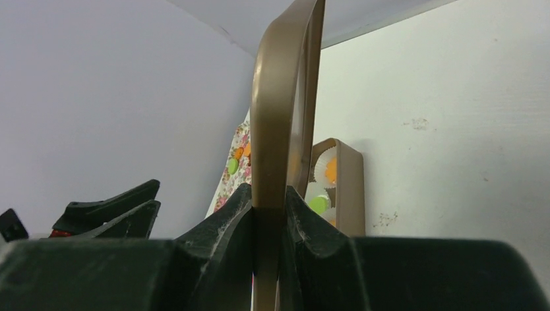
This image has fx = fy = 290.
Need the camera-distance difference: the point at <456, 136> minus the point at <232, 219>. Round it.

10 inches.

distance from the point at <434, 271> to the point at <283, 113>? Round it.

2 inches.

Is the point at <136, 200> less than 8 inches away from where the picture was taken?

No.

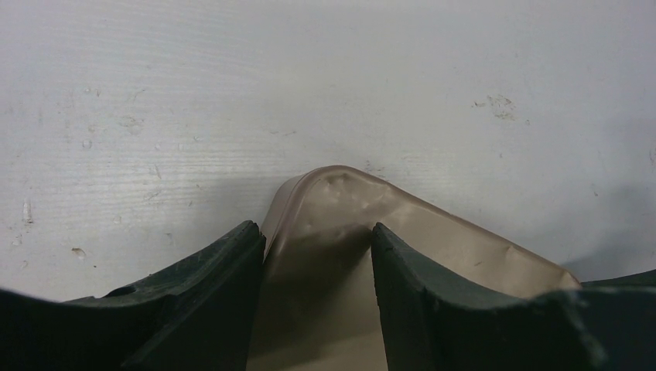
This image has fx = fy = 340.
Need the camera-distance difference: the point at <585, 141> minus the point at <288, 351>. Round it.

5 inches.

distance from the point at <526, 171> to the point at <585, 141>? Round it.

3 inches.

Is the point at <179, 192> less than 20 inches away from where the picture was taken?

Yes.

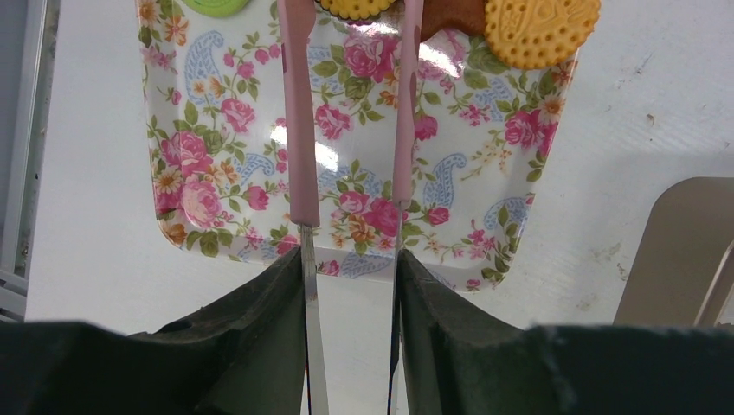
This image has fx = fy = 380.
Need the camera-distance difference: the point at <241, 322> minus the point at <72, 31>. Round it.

-5 inches.

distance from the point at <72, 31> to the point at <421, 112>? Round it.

8 inches.

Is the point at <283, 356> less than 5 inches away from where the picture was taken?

Yes.

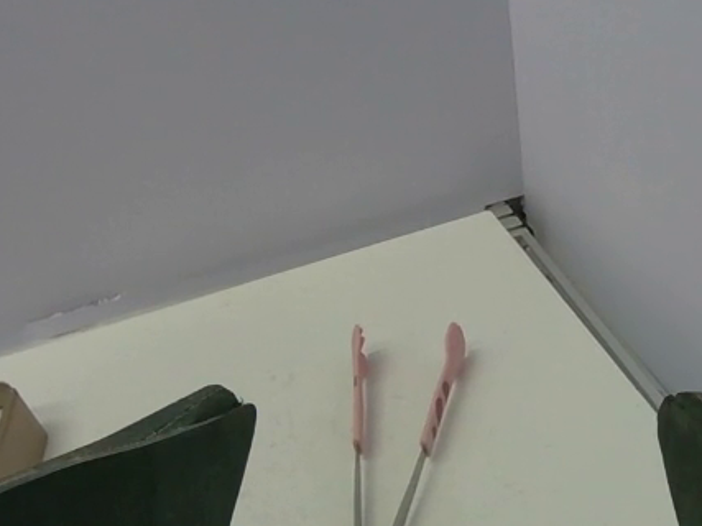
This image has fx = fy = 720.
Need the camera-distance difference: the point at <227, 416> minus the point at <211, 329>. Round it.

-23 inches.

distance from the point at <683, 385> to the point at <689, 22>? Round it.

12 inches.

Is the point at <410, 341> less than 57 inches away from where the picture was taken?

Yes.

